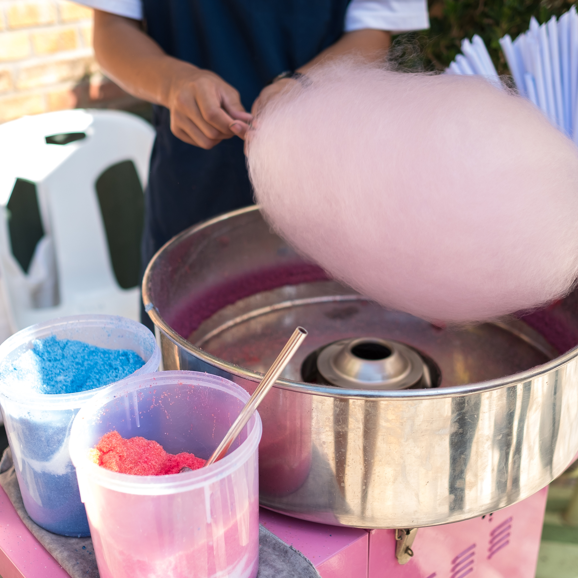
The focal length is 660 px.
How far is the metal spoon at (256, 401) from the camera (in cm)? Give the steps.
Edge pixels: (303, 328), (212, 463)
True span parallel to the image plane ~ 12.5 cm
Span in the image = sqrt((303 - 212)**2 + (463 - 328)**2) = 163 px
Depth = focal length * true span / span in the image = 660 * 12.5 / 163 = 50.6 cm
